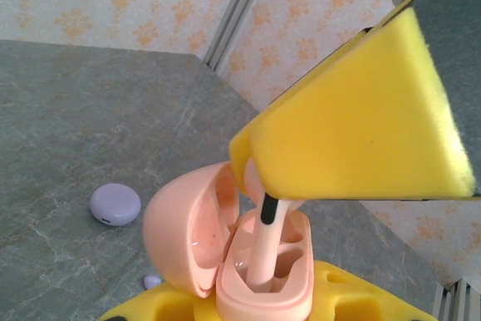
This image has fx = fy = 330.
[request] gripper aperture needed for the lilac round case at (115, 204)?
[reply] 4.8 cm
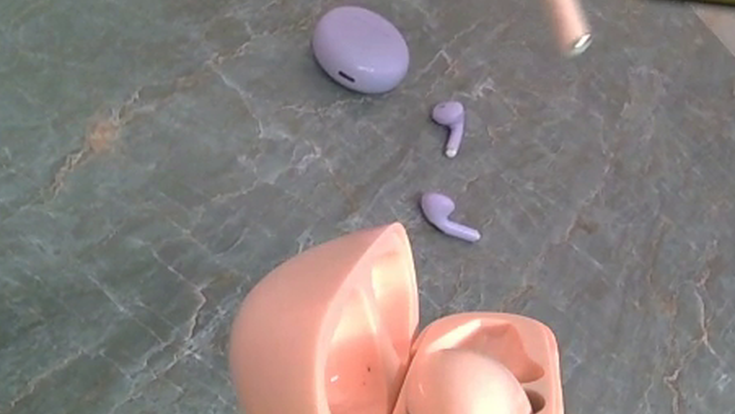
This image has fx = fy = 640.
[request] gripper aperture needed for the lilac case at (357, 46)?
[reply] 4.9 cm
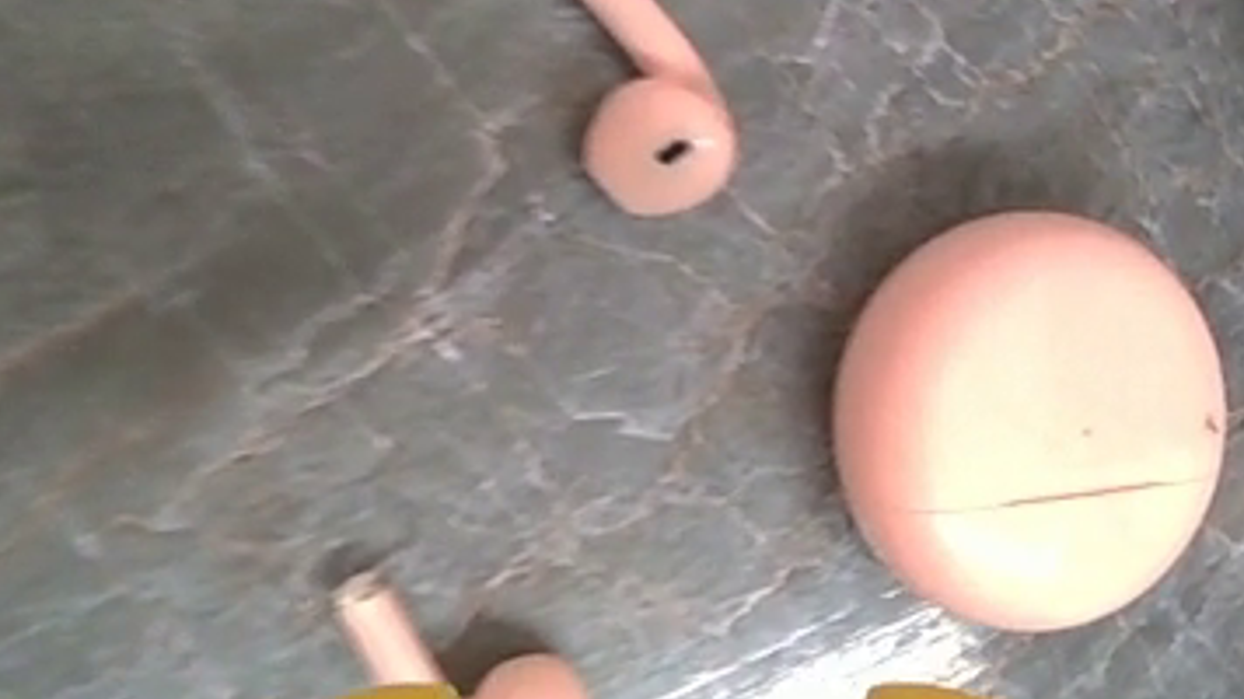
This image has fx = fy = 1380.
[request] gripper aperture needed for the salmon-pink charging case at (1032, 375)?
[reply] 4.7 cm
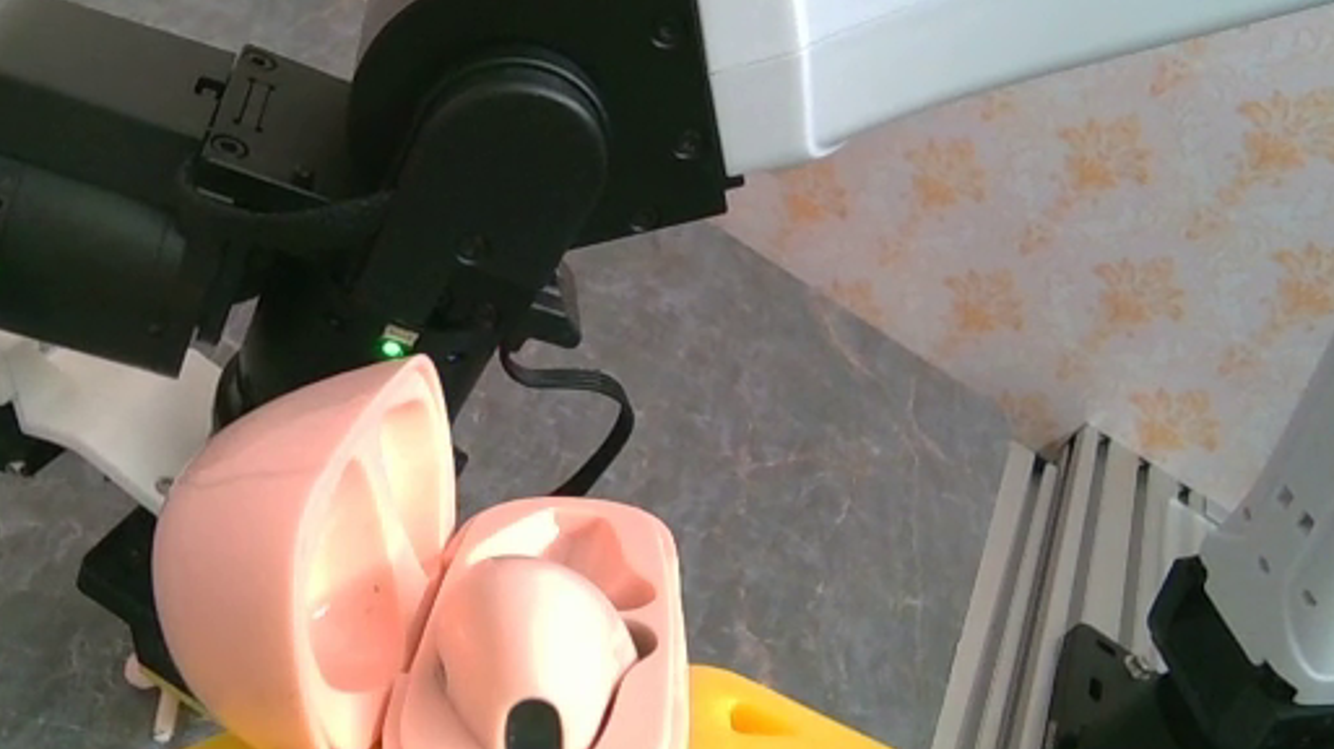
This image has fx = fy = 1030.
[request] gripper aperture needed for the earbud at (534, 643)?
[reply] 1.4 cm
